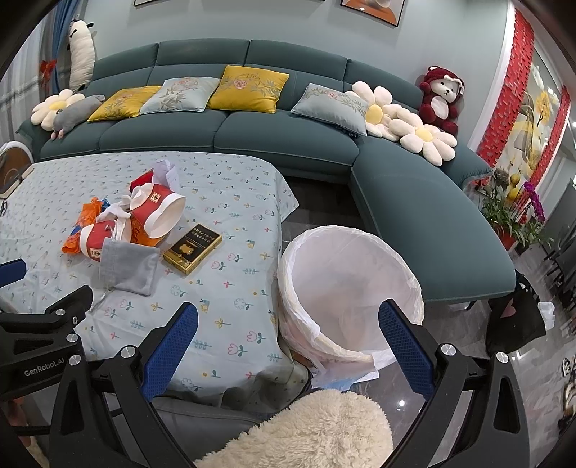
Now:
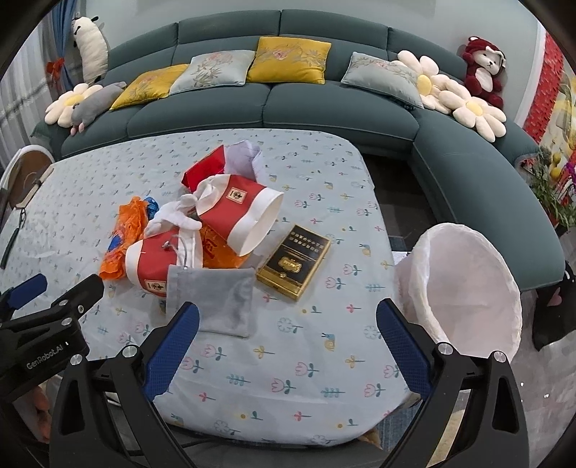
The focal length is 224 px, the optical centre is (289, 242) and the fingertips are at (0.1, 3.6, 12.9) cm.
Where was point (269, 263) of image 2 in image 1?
[172, 247]
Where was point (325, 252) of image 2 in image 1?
[216, 243]
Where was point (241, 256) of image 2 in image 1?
[152, 239]
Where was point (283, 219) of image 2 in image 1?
[193, 220]
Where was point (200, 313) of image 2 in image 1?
[121, 275]
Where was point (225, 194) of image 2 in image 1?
[149, 197]
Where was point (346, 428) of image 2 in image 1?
[210, 378]
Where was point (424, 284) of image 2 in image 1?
[289, 268]
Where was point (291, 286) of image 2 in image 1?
[183, 263]
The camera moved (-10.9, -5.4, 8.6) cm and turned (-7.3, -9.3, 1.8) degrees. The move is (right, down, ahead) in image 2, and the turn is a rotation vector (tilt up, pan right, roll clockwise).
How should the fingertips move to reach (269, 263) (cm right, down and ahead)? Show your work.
Same point in image 1: (172, 247)
Lens distortion: too large to triangulate
Depth by eye ~ 26.2 cm
Right of the camera = (x - centre x) * depth / focal length = (269 - 289) * 26.2 / 224 = -2.3 cm
Down from the camera = (y - centre y) * depth / focal length = (263 - 242) * 26.2 / 224 = 2.5 cm
Offset = (right, down, depth) - fingertips = (-2.3, 2.5, 26.2) - (0.1, 3.6, 12.9) = (-2.4, -1.1, 13.3) cm
Between the fingers? no
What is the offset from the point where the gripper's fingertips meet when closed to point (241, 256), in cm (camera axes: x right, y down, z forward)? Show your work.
Same point in image 1: (152, 239)
Lens distortion: too large to triangulate
Depth by eye ~ 25.2 cm
Right of the camera ~ -5.5 cm
Down from the camera ~ 1.7 cm
Offset = (right, down, depth) - fingertips = (-5.5, 1.7, 25.2) - (0.1, 3.6, 12.9) = (-5.6, -1.9, 12.3) cm
Between the fingers? no
